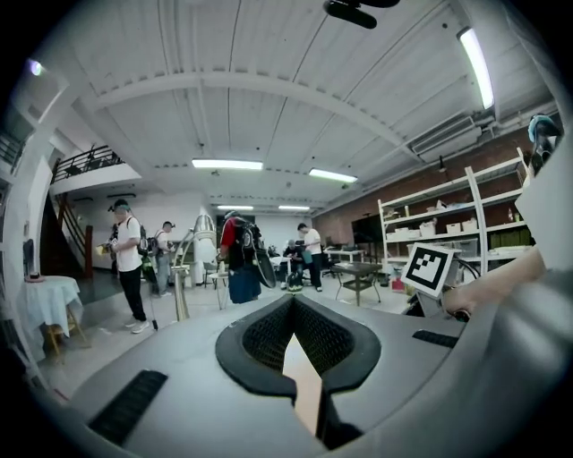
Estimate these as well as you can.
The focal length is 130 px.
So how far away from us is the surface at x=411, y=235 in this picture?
83.9 in
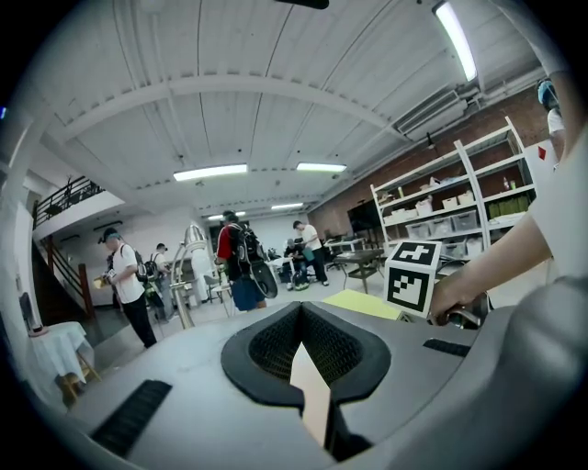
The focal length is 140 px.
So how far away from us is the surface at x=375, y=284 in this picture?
90.1 in
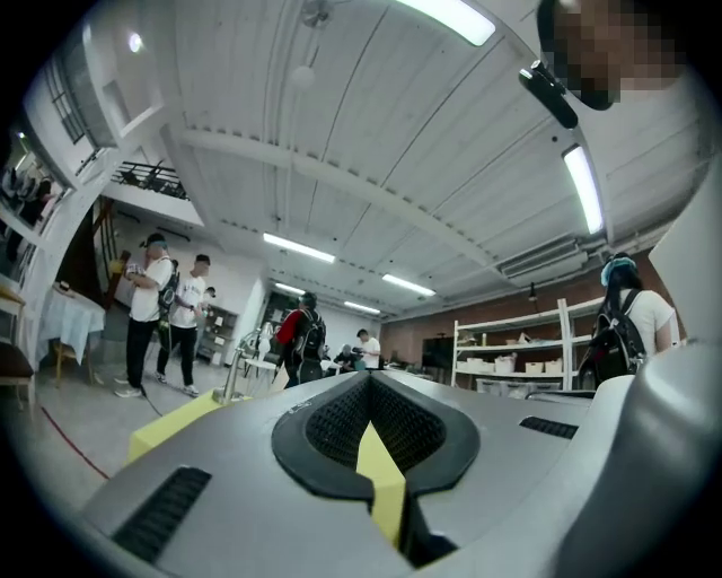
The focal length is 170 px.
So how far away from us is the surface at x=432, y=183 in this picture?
64.4 in
